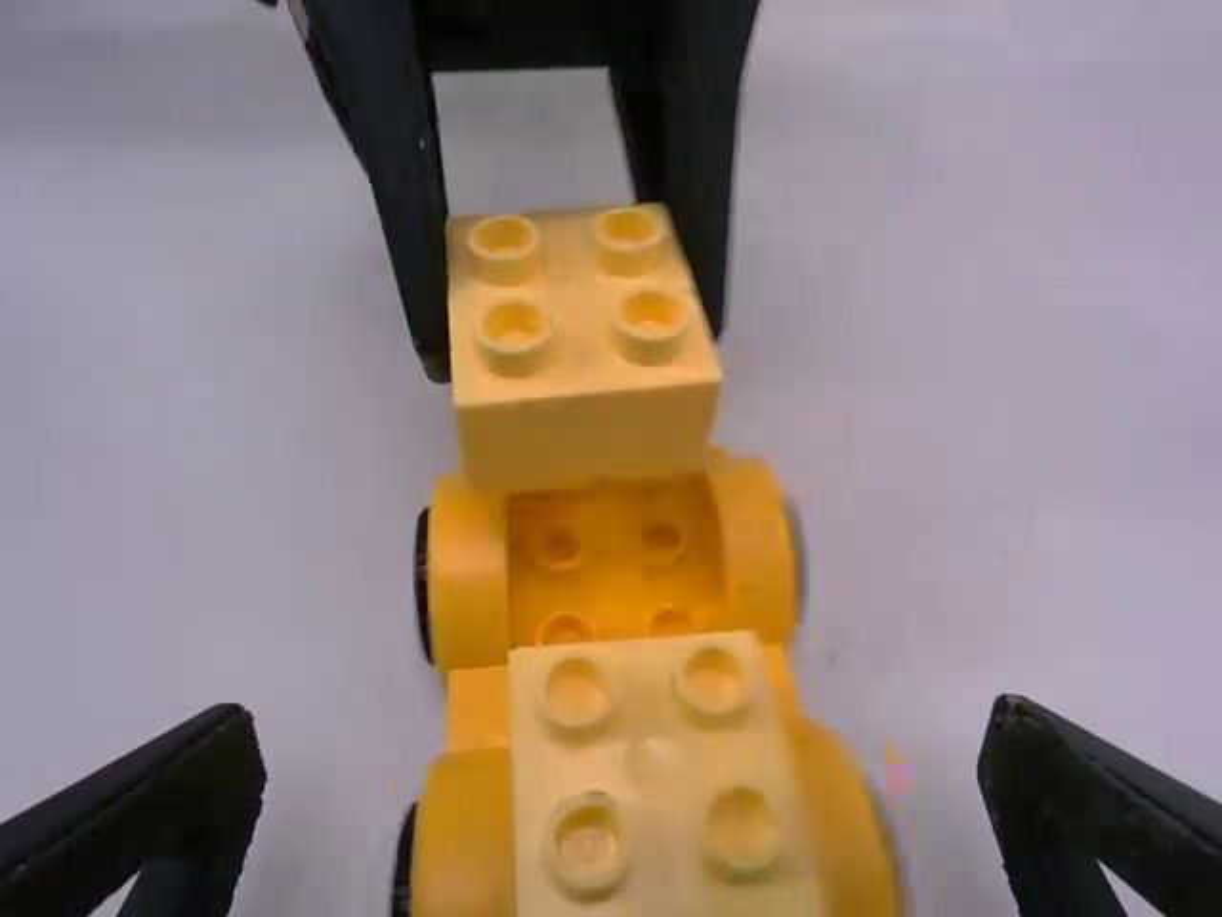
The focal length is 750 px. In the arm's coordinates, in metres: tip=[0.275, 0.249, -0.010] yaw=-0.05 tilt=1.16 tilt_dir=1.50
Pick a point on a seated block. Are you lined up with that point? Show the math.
Seated block: at (650, 755)
Spot straight below the gripper: (618, 742)
Error right in the image ~ 0.003 m
Error up in the image ~ -0.005 m
Image right, in the arm's axes = (cos(yaw), sin(yaw)) = (cos(-0.05), sin(-0.05)) = (0.999, -0.050)
Image up, in the arm's axes = (-sin(yaw), cos(yaw)) = (0.050, 0.999)
Move = error right * image right + error up * image up = 0.003 * (0.999, -0.050) + (-0.005) * (0.050, 0.999) = (0.003, -0.005) m
Goal = tip + move = (0.275, 0.249) + (0.003, -0.005) = (0.278, 0.244) m
Length of the move = sqrt(0.003**2 + (-0.005)**2) = 0.006 m
Lined up (within 0.02 m)? 0.006 < 0.02, so yes
